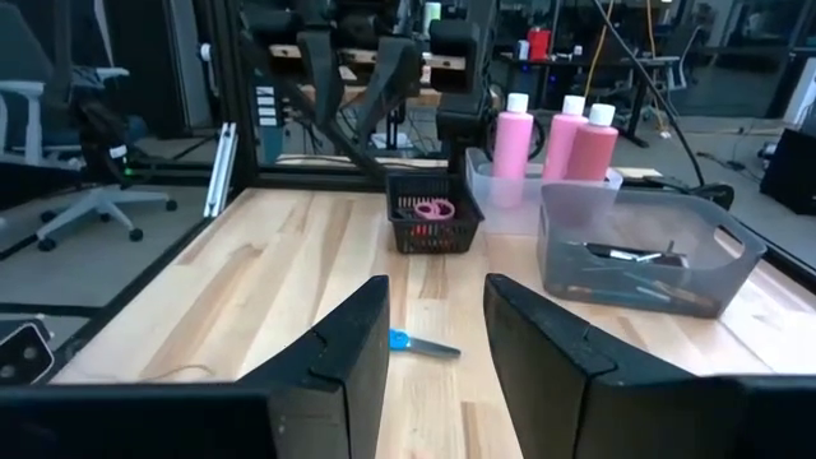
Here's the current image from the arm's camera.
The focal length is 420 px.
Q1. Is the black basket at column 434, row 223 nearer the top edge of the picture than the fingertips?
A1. Yes.

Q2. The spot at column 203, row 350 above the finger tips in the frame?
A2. No.

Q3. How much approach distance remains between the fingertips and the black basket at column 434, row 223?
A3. Approximately 14.1 in.

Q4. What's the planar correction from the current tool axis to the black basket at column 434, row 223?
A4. Right by 0.8 in, then down by 4.3 in.

